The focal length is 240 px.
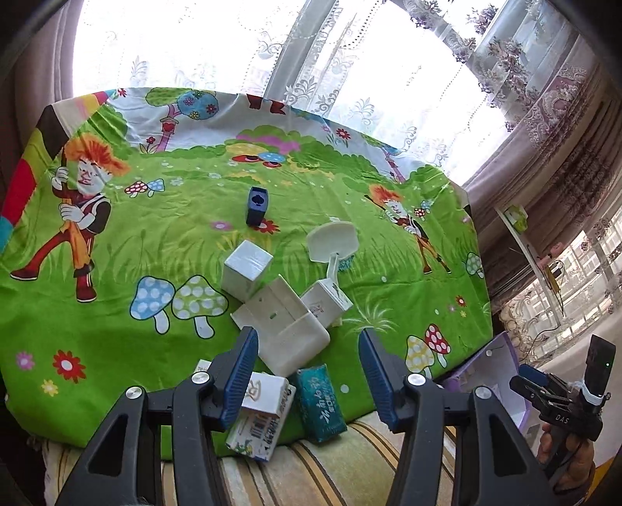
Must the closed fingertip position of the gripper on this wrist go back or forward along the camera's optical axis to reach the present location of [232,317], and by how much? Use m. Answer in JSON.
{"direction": "forward", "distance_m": 0.094}

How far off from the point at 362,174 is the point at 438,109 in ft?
1.577

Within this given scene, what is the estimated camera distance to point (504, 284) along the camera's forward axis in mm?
1071

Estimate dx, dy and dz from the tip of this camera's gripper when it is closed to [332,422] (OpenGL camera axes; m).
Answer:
(0.023, -0.099, -0.049)

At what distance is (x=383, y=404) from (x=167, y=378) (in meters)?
0.183

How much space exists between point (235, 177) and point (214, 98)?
258 millimetres

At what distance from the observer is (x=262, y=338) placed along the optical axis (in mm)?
216

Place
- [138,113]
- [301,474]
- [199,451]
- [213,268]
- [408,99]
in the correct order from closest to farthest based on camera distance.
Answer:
[199,451], [301,474], [213,268], [138,113], [408,99]

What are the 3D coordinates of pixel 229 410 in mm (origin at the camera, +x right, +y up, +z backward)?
(-27, -50, -71)

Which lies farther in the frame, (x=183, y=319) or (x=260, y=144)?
(x=260, y=144)

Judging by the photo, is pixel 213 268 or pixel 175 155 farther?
pixel 175 155

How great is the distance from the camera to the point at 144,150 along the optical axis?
1.043ft

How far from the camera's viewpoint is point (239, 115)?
447 millimetres

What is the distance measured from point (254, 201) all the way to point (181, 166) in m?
0.154

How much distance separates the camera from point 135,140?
1.004 ft

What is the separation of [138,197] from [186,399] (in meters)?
0.307

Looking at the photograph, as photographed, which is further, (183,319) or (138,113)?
(138,113)

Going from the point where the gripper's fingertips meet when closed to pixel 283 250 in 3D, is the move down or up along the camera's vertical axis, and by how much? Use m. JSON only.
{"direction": "up", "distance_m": 0.059}

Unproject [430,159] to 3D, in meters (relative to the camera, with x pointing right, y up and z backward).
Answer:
(0.515, 0.456, -0.825)

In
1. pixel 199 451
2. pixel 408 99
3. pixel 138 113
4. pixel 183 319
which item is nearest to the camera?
pixel 199 451

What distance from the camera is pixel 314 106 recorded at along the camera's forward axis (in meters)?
0.549

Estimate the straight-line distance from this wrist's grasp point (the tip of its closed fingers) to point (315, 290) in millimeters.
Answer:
103

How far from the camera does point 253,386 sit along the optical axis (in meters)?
0.161

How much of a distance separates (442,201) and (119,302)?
2.210ft

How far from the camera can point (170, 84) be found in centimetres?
37.4

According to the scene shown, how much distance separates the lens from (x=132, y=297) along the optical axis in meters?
0.192

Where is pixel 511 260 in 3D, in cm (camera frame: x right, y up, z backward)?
(146.5, 6.0, -125.3)
